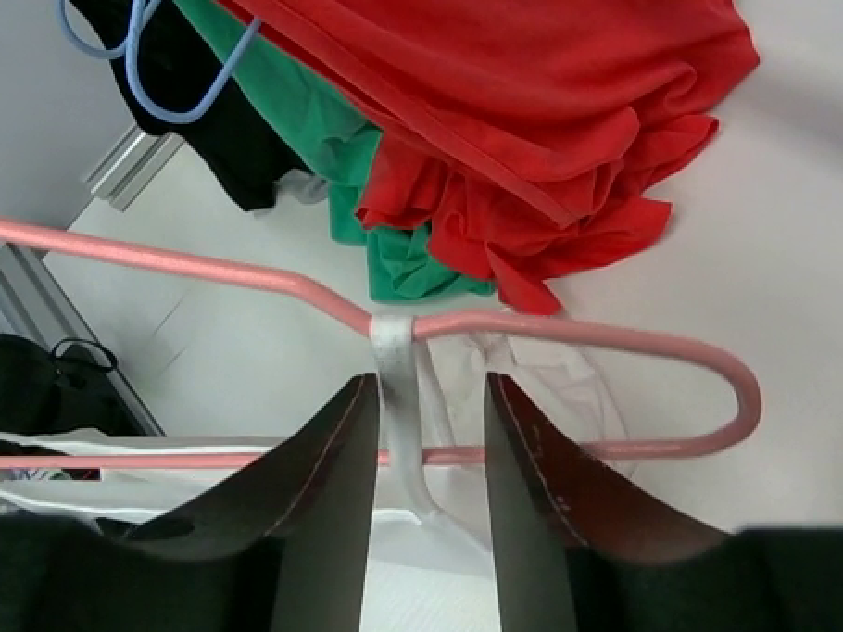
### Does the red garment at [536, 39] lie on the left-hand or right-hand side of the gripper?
right

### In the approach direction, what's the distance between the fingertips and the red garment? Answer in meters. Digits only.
0.289

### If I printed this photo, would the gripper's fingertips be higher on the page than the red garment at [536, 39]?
no

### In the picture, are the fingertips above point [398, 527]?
yes

